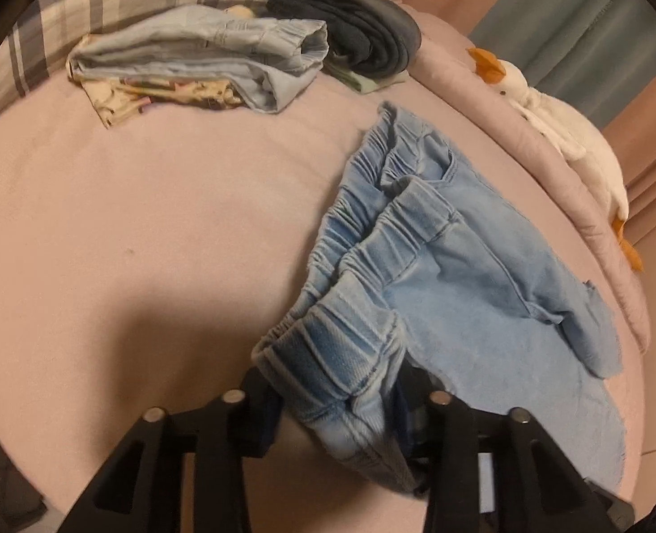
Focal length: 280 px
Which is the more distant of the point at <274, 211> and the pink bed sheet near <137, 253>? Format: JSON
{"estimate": "point at <274, 211>"}
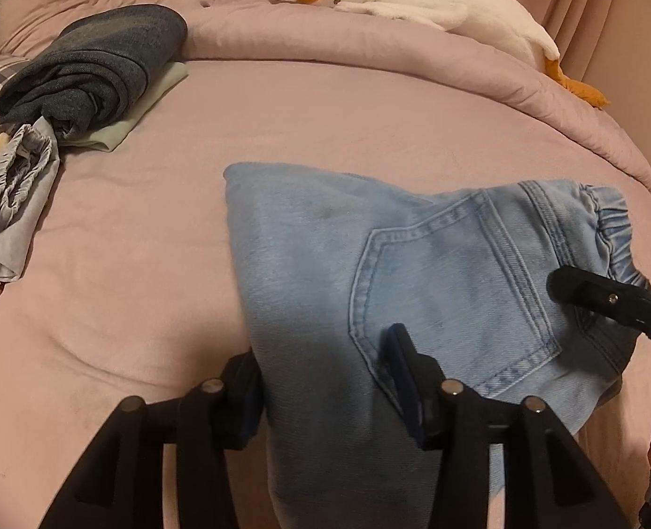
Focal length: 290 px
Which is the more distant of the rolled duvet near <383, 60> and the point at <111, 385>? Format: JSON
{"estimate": "rolled duvet near <383, 60>"}
